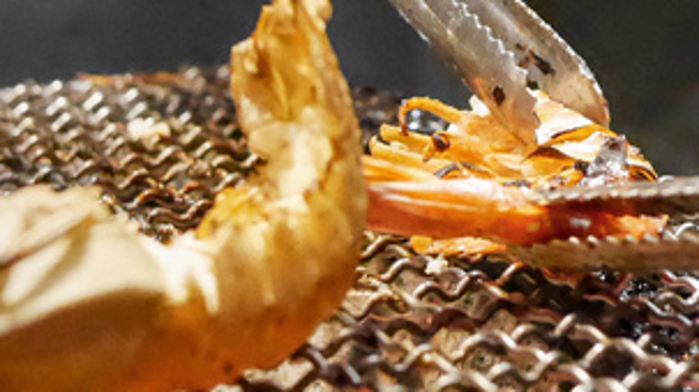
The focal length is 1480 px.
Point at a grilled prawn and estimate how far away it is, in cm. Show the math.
Location: (494, 178)
Edge pixels: (367, 174), (654, 178)
Span in pixels = √((654 - 367)² + (178 - 174)²) = 287 px
Actual span ≈ 5.8 cm
Distance = focal length · actual span / span in pixels = 1480 · 5.8 / 287 = 29.9 cm
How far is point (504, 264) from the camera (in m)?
0.300
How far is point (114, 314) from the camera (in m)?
0.224
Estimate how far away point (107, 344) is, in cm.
22.5
